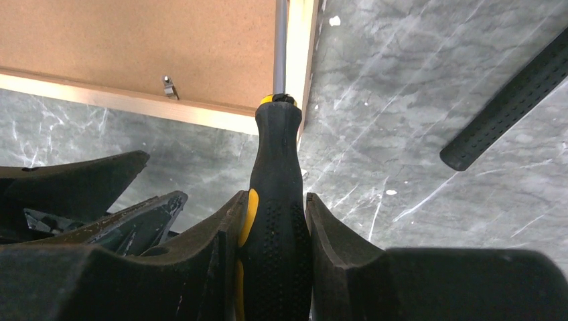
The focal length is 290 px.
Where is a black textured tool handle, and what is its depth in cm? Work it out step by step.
Location: (543, 73)
Edge pixels: (500, 89), (524, 115)
Size in pixels = √((524 - 500)² + (115 - 89)²) = 35 px
True size ≈ 2.1 cm
Distance = focal length · true size / size in pixels = 290 · 2.1 / 35 = 17.4 cm
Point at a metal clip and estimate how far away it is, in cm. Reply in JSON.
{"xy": [170, 91], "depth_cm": 22.9}
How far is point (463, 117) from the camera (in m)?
0.200
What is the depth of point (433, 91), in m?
0.196
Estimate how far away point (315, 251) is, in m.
0.072
